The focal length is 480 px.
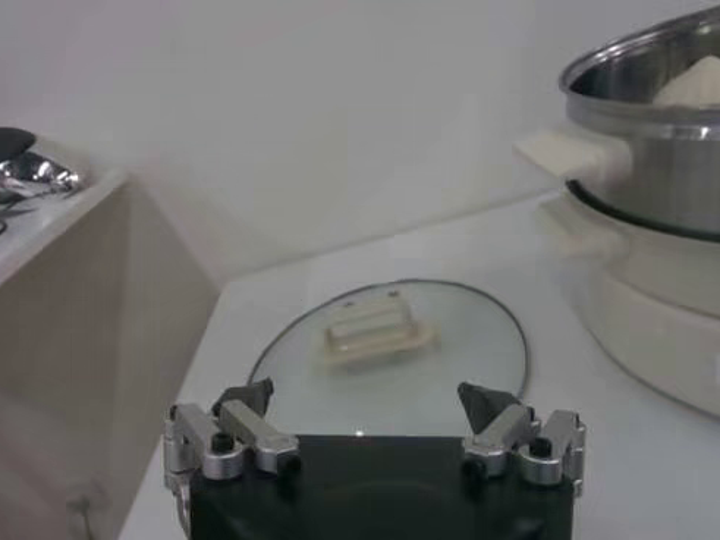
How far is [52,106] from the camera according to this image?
618 mm

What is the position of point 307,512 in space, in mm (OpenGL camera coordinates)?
(-14, -65, -128)

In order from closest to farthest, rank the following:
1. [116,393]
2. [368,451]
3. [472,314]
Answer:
[368,451] → [472,314] → [116,393]

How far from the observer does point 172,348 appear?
2.686 feet

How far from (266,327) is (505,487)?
48.7cm

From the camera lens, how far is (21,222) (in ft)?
1.74

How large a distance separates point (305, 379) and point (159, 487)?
16.4 cm

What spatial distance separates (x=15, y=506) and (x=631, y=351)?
4.055ft

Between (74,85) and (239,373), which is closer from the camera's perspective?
(239,373)

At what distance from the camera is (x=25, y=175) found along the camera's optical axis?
586 mm

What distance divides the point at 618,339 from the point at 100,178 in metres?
0.63

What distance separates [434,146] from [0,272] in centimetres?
51.4

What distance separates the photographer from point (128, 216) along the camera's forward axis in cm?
69.8

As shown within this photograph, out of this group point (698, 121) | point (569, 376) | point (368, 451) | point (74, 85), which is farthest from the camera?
point (74, 85)

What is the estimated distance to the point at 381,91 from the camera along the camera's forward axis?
2.039 feet

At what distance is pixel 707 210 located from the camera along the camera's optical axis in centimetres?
26.0

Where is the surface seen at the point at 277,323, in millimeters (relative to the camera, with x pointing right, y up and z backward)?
(-103, -67, -601)

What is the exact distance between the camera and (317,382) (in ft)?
1.59

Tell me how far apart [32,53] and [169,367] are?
512 mm

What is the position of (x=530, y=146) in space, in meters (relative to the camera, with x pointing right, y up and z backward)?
(0.118, 0.086, -0.338)

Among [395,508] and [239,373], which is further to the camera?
[239,373]

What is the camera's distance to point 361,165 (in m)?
0.67
